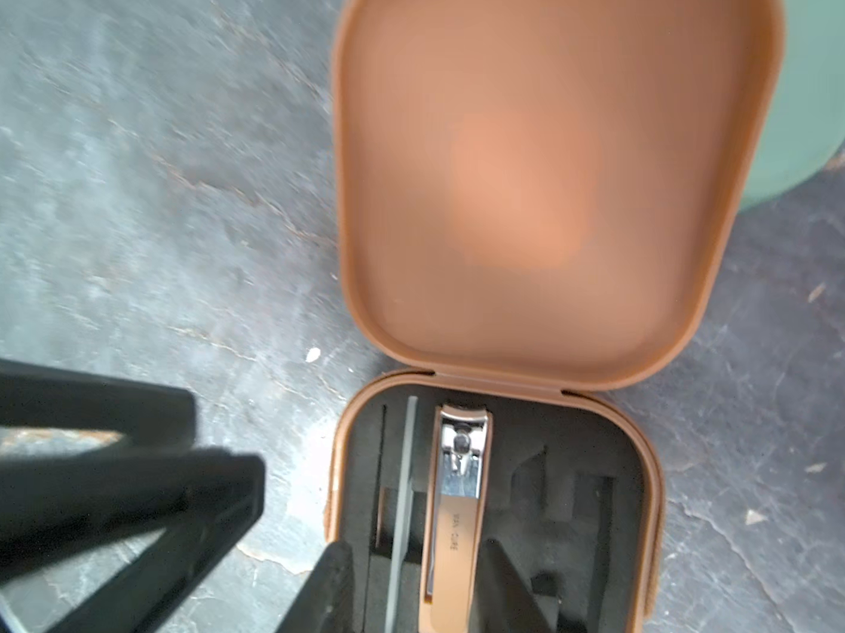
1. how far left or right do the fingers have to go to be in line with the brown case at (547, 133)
3.7 centimetres to the right
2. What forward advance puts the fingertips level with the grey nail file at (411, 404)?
5.4 centimetres
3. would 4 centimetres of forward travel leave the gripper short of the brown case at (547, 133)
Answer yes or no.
yes
